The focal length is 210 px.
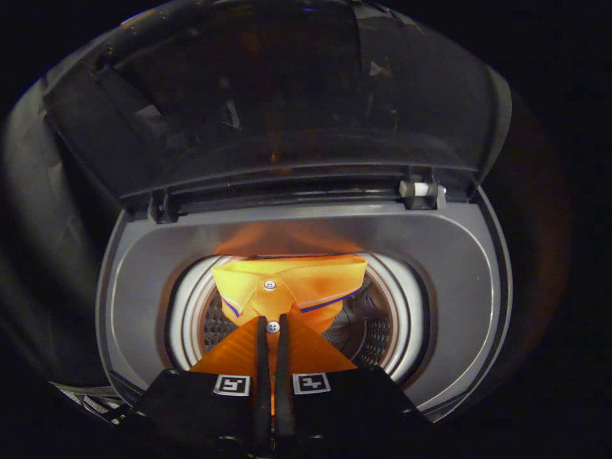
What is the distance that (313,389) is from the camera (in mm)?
54

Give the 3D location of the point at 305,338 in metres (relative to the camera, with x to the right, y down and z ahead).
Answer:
(0.002, 0.073, 0.107)

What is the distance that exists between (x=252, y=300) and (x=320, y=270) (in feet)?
0.21

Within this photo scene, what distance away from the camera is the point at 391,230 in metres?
0.15

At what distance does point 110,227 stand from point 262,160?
678 mm

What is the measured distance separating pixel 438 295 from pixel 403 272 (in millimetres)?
47

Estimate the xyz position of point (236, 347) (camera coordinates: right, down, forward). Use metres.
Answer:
(-0.035, 0.073, 0.090)

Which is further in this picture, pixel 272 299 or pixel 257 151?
pixel 272 299

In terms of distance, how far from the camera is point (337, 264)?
0.577 feet

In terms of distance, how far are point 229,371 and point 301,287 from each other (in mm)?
101

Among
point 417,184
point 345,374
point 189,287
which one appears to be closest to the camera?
point 345,374

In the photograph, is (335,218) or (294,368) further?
(335,218)

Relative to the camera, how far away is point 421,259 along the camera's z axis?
6.72 inches

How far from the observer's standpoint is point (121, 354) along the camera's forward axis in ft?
0.30

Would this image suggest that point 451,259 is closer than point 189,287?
Yes

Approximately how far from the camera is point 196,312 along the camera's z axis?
176mm

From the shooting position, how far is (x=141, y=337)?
0.403 feet

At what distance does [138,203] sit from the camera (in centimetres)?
15.4

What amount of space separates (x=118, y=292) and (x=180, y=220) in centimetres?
10.0

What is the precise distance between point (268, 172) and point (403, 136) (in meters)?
0.10

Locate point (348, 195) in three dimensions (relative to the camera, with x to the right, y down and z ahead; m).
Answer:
(0.031, -0.028, 0.147)

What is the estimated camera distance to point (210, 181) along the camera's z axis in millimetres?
143

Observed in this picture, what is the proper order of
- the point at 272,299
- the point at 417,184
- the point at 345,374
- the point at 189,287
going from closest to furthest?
the point at 345,374
the point at 417,184
the point at 272,299
the point at 189,287
